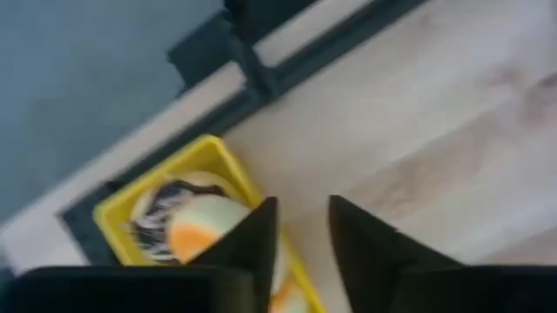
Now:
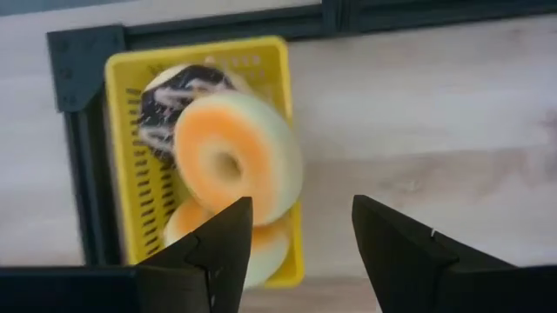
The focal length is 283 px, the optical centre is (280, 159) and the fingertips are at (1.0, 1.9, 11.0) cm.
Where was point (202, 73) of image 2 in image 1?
[168, 192]
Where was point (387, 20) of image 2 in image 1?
[303, 70]
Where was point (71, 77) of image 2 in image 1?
[88, 238]
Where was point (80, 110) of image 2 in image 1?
[104, 260]
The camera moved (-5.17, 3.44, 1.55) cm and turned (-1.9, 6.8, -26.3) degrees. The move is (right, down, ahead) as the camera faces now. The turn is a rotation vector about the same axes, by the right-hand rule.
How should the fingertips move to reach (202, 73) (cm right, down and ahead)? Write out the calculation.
Same point in image 1: (168, 192)
Lens distortion: small
Corrected for the turn = (168, 192) rotated by (1.9, -6.8, 26.3) degrees = (127, 121)
Disparity in x = 127 - 202 = -75 px
Pixels from centre = 127 - 280 = -153 px
Depth = (focal length × move right - pixels from centre × move ahead) / disparity = (283 × (-5.17) - (-153) × 1.55) / (-75) = (-1463.11 - (-237.15)) / (-75) = -1225.96 / (-75) = 16.3 cm
Right of the camera = (x - centre x) × depth / focal length = (202 - 280) × 16.3 / 283 = -4.5 cm
Down from the camera = (y - centre y) × depth / focal length = (73 - 159) × 16.3 / 283 = -5.0 cm
Offset = (right, down, depth) - fingertips = (-4.5, -5.0, 16.3) - (1.0, 1.9, 11.0) = (-5.5, -6.9, 5.3) cm
Between the fingers? no
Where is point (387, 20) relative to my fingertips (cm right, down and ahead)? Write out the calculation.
Same point in image 1: (303, 70)
Lens distortion: small
Corrected for the turn = (303, 70) rotated by (1.9, -6.8, 26.3) degrees = (310, 73)
Disparity in x = 310 - 387 = -77 px
Pixels from centre = 310 - 280 = 30 px
Depth = (focal length × move right - pixels from centre × move ahead) / disparity = (283 × (-5.17) - 30 × 1.55) / (-77) = (-1463.11 - 46.5) / (-77) = -1509.61 / (-77) = 19.6 cm
Right of the camera = (x - centre x) × depth / focal length = (387 - 280) × 19.6 / 283 = 7.4 cm
Down from the camera = (y - centre y) × depth / focal length = (20 - 159) × 19.6 / 283 = -9.6 cm
Offset = (right, down, depth) - fingertips = (7.4, -9.6, 19.6) - (1.0, 1.9, 11.0) = (6.4, -11.5, 8.6) cm
Between the fingers? no
